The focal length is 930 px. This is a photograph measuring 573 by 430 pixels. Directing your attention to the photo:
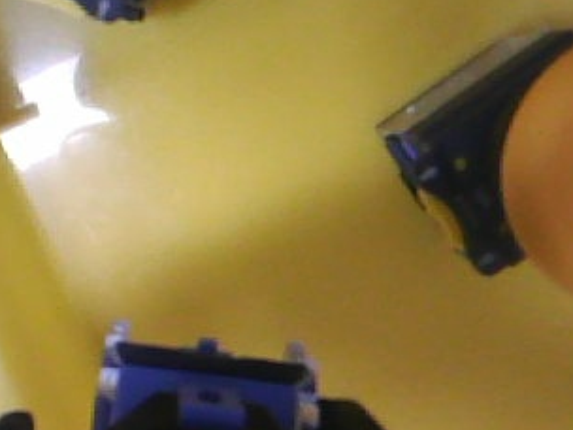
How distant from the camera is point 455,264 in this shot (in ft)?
0.686

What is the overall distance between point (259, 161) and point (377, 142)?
0.026m

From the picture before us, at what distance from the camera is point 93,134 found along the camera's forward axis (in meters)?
0.197

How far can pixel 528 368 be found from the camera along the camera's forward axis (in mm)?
214

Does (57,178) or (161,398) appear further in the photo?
(57,178)

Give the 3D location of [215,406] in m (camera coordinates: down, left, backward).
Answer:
(0.024, 0.009, -0.115)

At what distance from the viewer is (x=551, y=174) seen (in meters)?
0.129

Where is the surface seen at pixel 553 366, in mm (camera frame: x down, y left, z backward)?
(34, -58, -215)

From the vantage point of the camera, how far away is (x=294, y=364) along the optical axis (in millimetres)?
129

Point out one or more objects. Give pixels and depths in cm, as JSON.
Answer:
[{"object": "yellow tray", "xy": [328, 270], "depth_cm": 20.6}]

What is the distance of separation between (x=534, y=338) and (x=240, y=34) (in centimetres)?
9.3

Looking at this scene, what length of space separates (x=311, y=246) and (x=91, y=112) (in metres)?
0.056

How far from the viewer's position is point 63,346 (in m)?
0.191

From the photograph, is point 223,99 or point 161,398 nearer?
point 161,398

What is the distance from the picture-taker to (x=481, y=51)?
20.4cm

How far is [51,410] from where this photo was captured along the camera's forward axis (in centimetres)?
17.8

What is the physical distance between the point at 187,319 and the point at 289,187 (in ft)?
0.120
